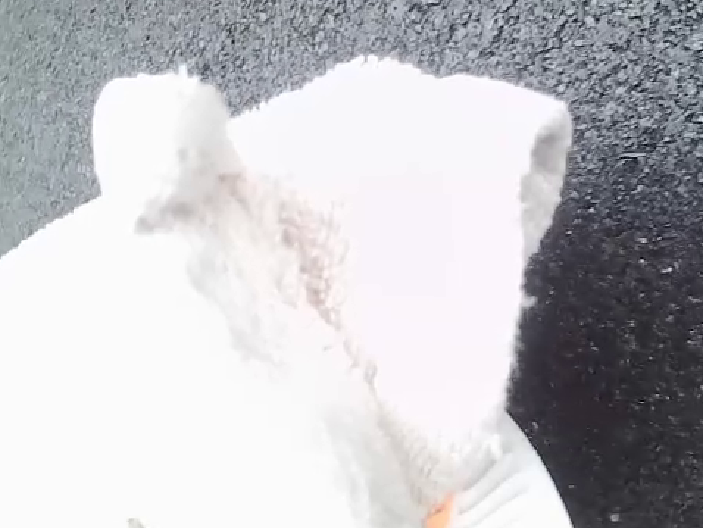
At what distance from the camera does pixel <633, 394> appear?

13.6 centimetres

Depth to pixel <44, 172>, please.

24.1 centimetres

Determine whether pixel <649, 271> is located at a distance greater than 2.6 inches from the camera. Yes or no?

yes

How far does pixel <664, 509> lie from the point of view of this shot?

13.3 centimetres

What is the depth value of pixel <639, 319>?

13.4 centimetres

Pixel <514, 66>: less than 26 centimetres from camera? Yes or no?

yes

